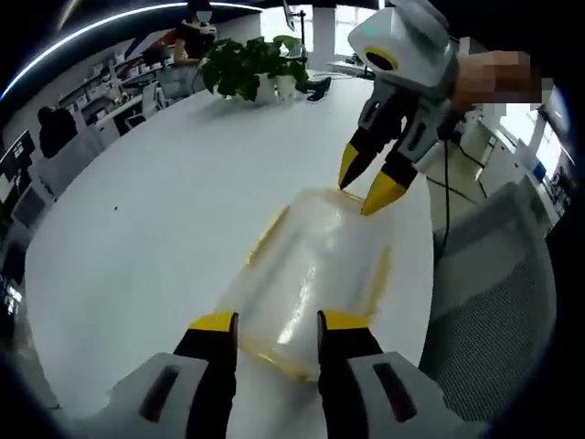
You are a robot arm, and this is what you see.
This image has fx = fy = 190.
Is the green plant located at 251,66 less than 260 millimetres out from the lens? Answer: nope
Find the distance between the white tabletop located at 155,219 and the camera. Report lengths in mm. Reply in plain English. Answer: About 283 millimetres.
